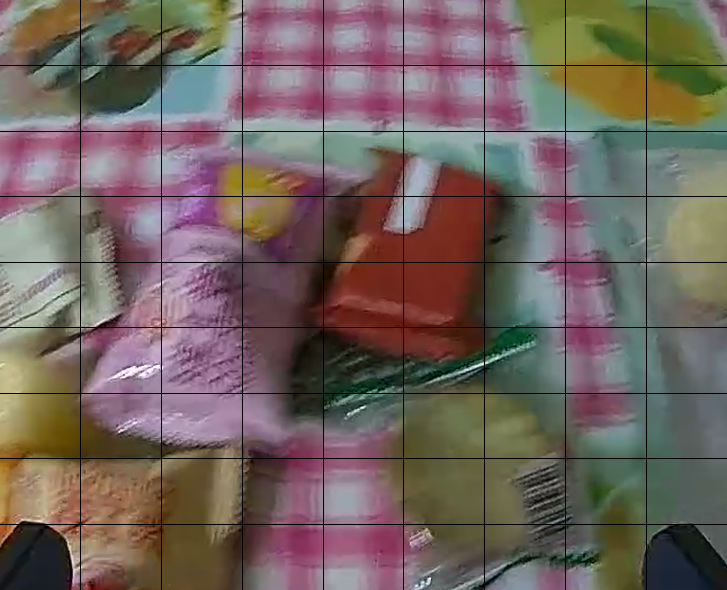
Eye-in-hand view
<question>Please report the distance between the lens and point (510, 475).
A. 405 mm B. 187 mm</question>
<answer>B</answer>
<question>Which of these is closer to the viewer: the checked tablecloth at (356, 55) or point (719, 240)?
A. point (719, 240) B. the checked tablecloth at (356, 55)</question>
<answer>A</answer>
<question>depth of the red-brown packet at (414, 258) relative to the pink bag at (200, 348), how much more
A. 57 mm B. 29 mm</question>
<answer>B</answer>
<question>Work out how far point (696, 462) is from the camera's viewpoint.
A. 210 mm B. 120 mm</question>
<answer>A</answer>
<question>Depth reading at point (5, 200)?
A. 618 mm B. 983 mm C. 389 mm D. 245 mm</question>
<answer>D</answer>
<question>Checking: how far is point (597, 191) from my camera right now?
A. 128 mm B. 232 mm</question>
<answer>B</answer>
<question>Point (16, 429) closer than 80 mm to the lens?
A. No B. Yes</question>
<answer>A</answer>
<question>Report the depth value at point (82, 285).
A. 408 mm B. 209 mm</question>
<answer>B</answer>
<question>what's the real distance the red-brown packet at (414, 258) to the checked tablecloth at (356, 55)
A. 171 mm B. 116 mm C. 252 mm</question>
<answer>B</answer>
